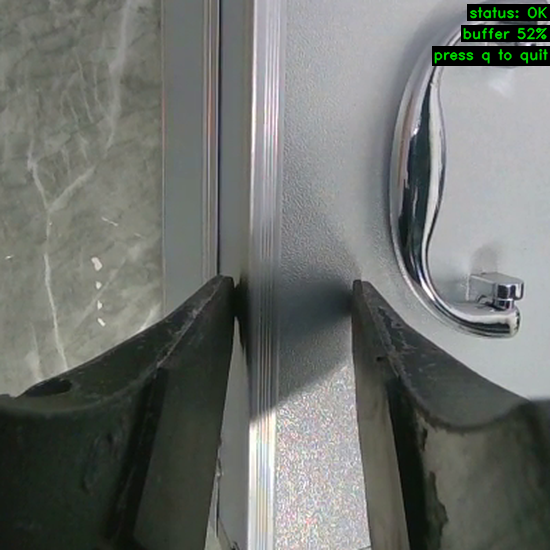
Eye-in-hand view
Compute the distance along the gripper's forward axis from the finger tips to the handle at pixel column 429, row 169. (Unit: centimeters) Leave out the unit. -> 2.4
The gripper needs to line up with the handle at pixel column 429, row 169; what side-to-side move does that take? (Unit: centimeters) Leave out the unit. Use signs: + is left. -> -2.9
